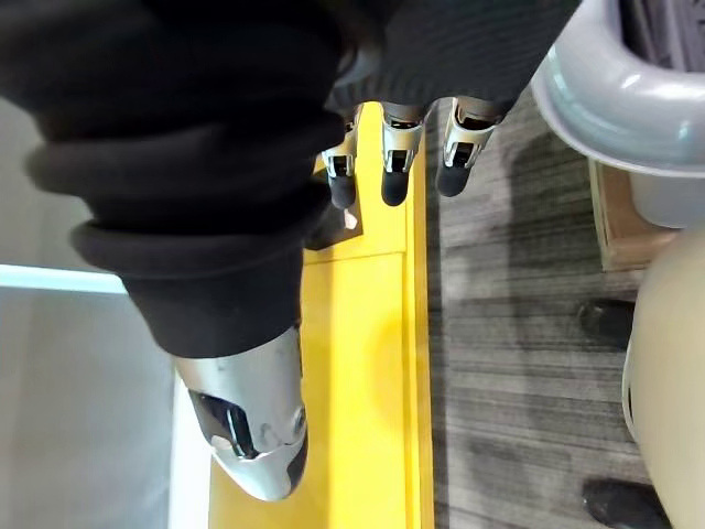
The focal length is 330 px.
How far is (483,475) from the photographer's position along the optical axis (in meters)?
0.581

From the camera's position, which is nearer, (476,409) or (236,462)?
(236,462)

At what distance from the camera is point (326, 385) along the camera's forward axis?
0.513m

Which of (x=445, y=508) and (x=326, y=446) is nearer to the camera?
(x=326, y=446)

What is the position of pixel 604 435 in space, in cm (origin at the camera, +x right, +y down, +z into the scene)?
(38.6, 23.9, 49.7)

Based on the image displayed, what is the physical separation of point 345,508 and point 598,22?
0.558m

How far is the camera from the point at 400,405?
450 mm

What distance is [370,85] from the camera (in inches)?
2.81

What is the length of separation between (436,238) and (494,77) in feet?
2.050

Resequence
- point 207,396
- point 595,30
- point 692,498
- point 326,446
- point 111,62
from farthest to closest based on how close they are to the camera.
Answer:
point 326,446, point 692,498, point 595,30, point 207,396, point 111,62

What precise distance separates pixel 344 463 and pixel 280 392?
486 millimetres

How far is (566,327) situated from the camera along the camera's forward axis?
54.1cm

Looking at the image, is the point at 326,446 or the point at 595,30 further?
the point at 326,446

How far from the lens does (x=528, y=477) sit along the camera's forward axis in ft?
1.784

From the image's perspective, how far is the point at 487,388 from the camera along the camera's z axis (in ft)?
1.947

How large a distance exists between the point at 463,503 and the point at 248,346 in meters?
0.702

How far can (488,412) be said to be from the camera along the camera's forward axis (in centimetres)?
58.7

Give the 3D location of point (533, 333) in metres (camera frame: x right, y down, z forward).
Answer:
(0.317, 0.096, 0.565)

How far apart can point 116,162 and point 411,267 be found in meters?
0.457

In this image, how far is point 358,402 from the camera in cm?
48.1

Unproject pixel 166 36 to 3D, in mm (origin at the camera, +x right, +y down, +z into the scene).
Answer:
(-19, -26, 36)

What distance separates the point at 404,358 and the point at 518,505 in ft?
1.126

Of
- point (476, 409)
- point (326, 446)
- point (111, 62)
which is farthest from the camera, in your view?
point (476, 409)
